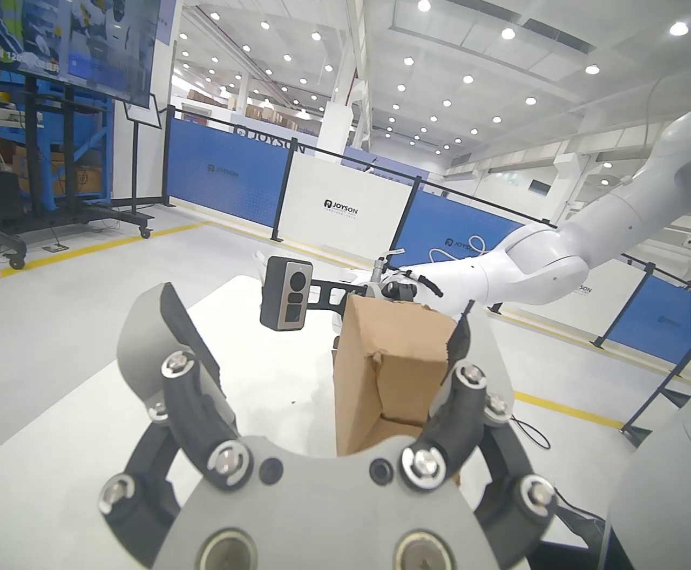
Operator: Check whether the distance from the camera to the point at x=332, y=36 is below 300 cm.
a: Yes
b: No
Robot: b
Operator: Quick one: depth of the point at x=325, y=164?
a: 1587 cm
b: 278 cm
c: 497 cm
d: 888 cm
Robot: b
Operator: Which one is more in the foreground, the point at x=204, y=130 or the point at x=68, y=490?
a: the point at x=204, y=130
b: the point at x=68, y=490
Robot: b
